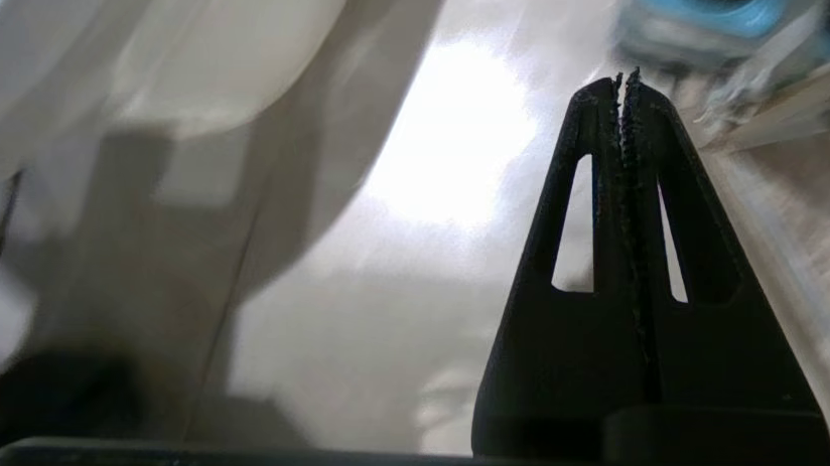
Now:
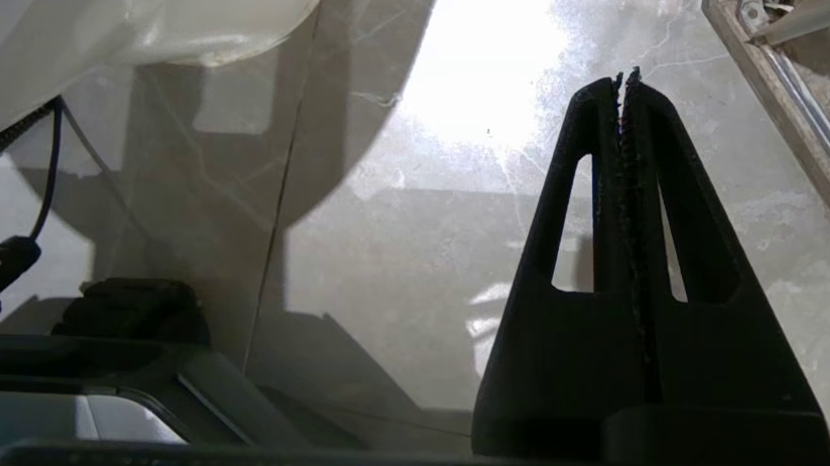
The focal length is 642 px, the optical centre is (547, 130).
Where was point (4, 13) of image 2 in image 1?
[9, 96]
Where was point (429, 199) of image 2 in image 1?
[387, 283]
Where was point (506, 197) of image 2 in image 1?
[464, 284]
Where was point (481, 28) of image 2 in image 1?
[452, 118]
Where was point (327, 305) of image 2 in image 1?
[274, 388]
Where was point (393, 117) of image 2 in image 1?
[358, 198]
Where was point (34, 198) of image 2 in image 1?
out of view
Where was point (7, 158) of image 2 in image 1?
out of view
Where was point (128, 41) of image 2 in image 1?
[109, 113]
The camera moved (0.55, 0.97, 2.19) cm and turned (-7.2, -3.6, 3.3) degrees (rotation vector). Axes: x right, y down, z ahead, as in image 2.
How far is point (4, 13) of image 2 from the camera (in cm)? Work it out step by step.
Match in image 1: (9, 96)
Lens distortion: small
Corrected for the turn = (9, 96) rotated by (7.2, 3.6, -3.3) degrees = (66, 47)
Shift in x = 66 − 4 = 62 px
Pixels from centre = 66 − 547 = -481 px
Depth = (focal length × move right − pixels from centre × move ahead) ÷ shift = (642 × 0.55 − (-481) × 2.19) ÷ 62 = (353.1 − (-1053.39)) ÷ 62 = 1406.49 ÷ 62 = 22.7 cm
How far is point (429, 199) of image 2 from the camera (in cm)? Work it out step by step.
Match in image 1: (387, 283)
Lens distortion: small
Corrected for the turn = (387, 283) rotated by (7.2, 3.6, -3.3) degrees = (439, 206)
Shift in x = 439 − 429 = 10 px
Pixels from centre = 439 − 547 = -108 px
Depth = (focal length × move right − pixels from centre × move ahead) ÷ shift = (642 × 0.55 − (-108) × 2.19) ÷ 10 = (353.1 − (-236.52)) ÷ 10 = 589.62 ÷ 10 = 59.0 cm
